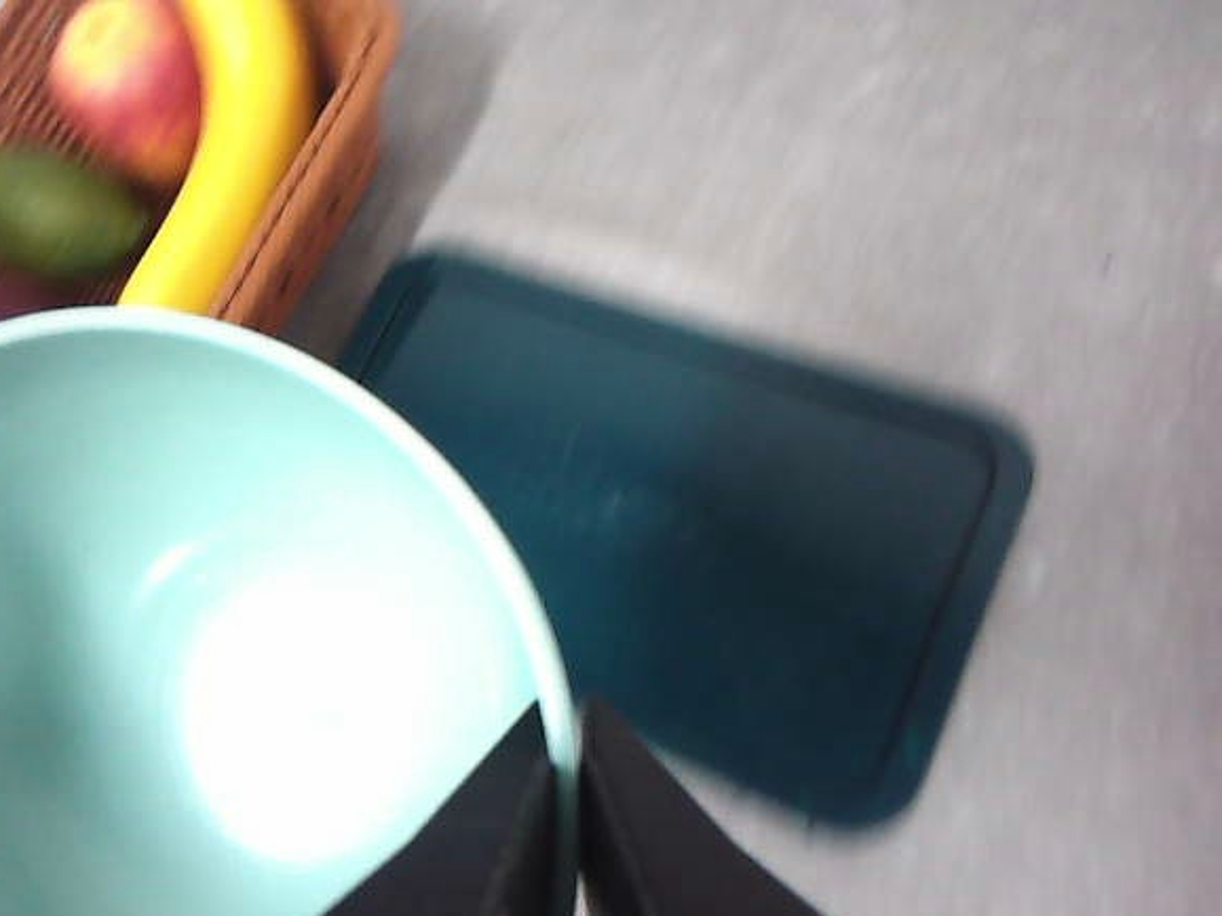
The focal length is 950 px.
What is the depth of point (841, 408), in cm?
35.7
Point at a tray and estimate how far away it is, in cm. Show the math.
Location: (760, 539)
Opposite edges: (587, 692), (718, 340)
Apparent size = sqrt((718 - 587)**2 + (692 - 340)**2) = 376 px
True size ~ 14.5 cm
Distance from the camera = focal length * true size / apparent size = 950 * 14.5 / 376 = 36.6 cm
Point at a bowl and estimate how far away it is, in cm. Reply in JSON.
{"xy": [205, 627], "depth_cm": 16.9}
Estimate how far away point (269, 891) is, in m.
0.165
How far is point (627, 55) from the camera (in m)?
0.427
